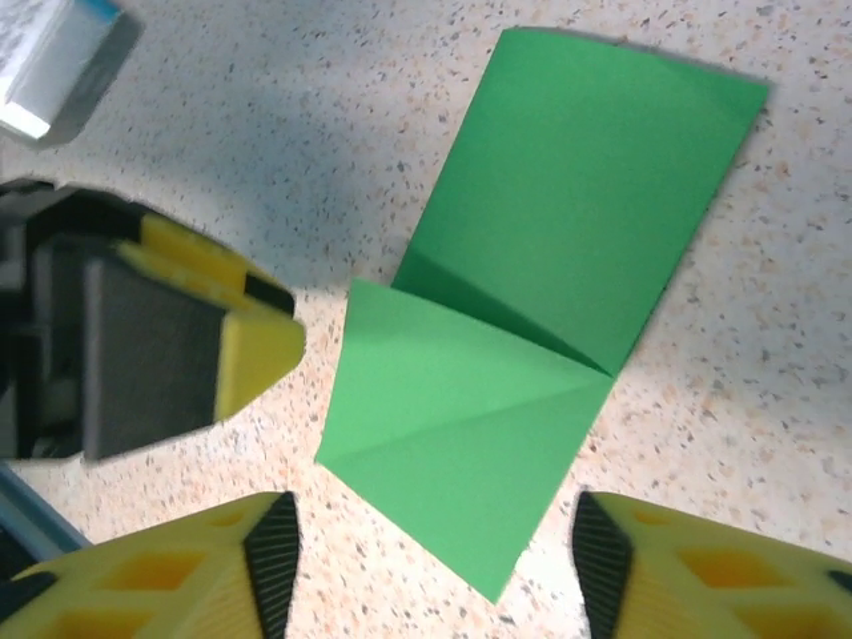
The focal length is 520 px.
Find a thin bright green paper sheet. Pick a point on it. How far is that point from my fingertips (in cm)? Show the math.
Where the fingertips would meet: at (435, 518), depth ≈ 9.3 cm
Thin bright green paper sheet: at (593, 152), depth ≈ 18.6 cm
Forward = object depth - fingertip depth = 18.6 - 9.3 = 9.3 cm
Right of the fingertips ≈ 5.8 cm
Down from the fingertips ≈ -9.6 cm
Distance = √(forward² + right² + down²) = √(9.3² + 5.8² + (-9.6)²) = 14.6 cm
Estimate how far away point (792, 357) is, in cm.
15.3
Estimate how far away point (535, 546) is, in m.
0.19
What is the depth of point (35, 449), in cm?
14.2
